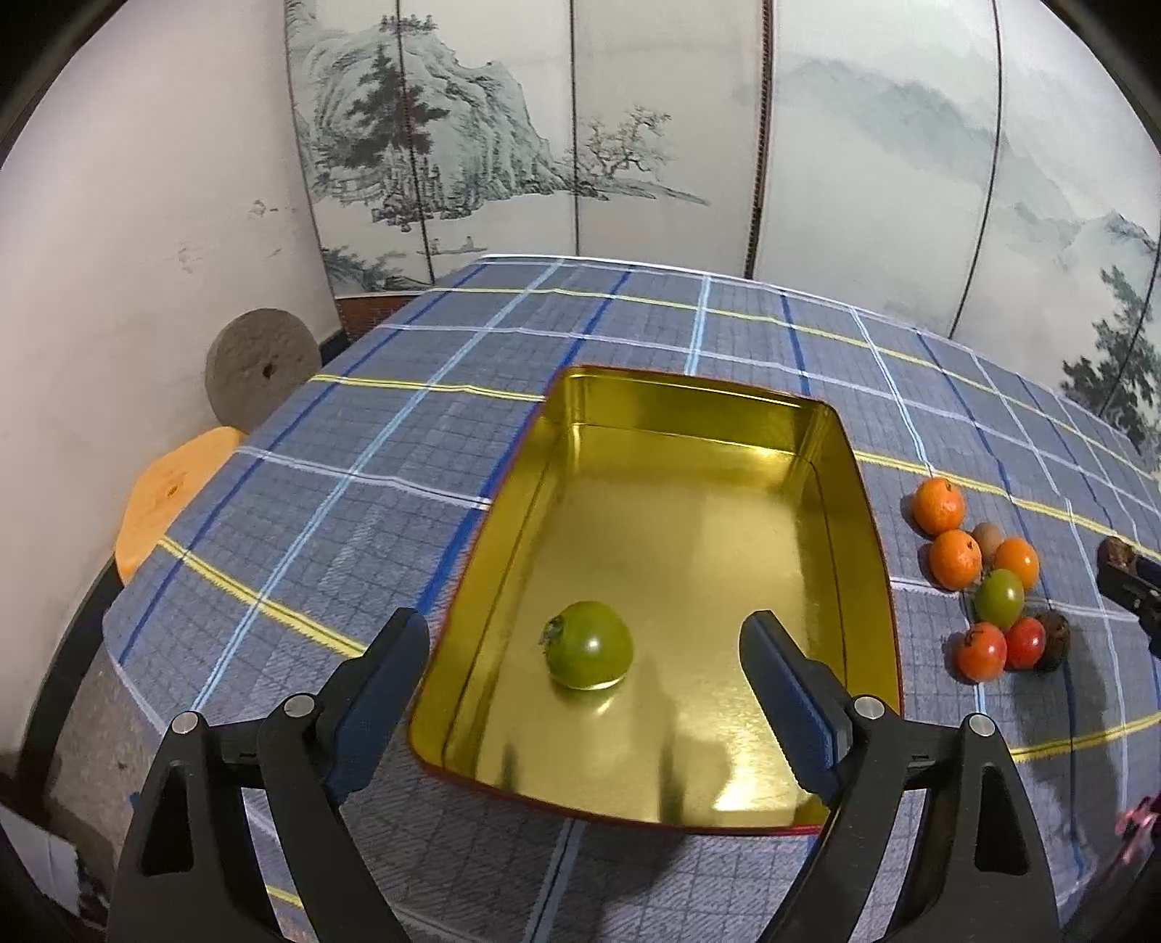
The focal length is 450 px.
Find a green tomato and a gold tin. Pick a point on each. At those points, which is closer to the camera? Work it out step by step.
Green tomato: at (589, 646), depth ≈ 16.4 cm
Gold tin: at (863, 521), depth ≈ 19.6 cm
Comparison: 16.4 < 19.6
Closer to the camera: green tomato
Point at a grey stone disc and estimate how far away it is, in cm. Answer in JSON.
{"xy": [260, 365], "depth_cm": 116.3}
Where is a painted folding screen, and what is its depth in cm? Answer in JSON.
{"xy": [651, 130], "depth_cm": 72.5}
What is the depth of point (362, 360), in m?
0.396
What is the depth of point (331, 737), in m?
0.061
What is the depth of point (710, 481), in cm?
26.7
